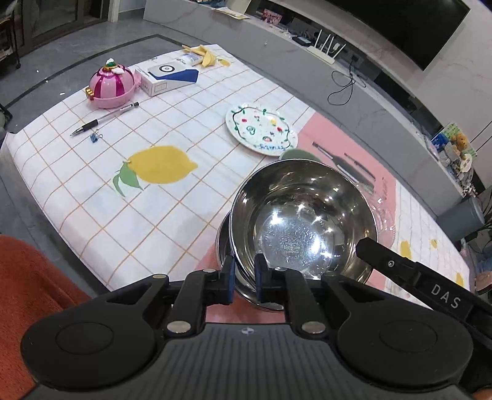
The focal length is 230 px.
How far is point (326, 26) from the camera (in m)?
1.141
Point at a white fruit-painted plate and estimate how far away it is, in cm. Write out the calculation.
Location: (257, 127)
Opposite edges: (225, 115), (297, 143)
Apparent size = √((297 - 225)² + (143 - 115)²) = 77 px
Actual size ≈ 14.3 cm
Distance = focal length × actual size / apparent size = 230 × 14.3 / 77 = 42.7 cm
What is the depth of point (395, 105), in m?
1.260
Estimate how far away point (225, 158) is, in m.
0.351
